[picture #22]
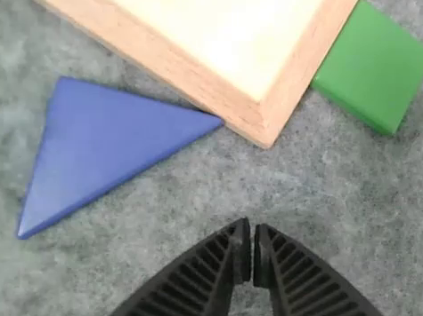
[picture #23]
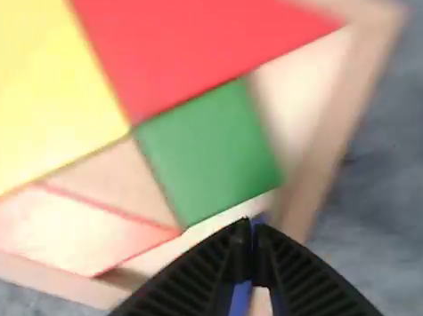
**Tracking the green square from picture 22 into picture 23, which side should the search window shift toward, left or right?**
Left

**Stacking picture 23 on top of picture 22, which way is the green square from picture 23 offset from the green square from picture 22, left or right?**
Left

